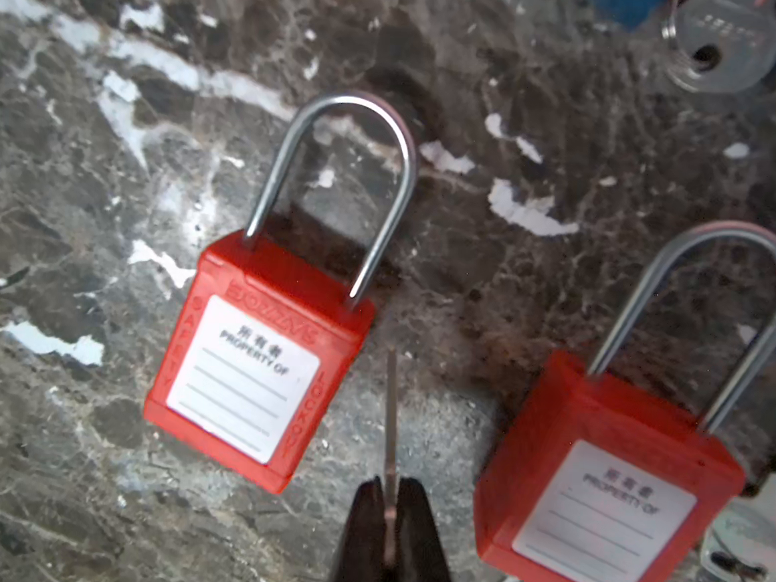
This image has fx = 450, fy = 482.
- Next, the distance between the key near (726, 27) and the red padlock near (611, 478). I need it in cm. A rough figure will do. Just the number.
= 9
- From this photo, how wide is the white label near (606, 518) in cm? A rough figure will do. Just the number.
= 3
